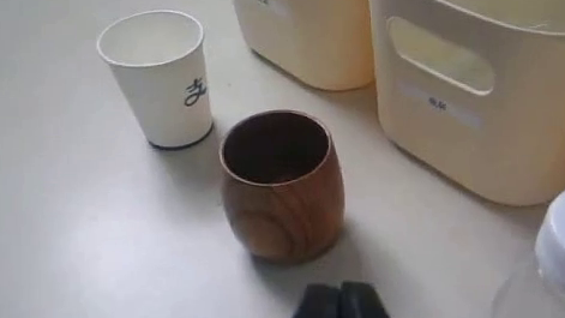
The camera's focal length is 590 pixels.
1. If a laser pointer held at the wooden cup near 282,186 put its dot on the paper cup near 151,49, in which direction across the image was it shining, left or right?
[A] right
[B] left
[B]
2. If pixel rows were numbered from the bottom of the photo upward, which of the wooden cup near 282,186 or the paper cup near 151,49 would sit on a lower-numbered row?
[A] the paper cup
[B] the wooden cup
[B]
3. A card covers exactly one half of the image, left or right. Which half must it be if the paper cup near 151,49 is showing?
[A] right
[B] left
[A]
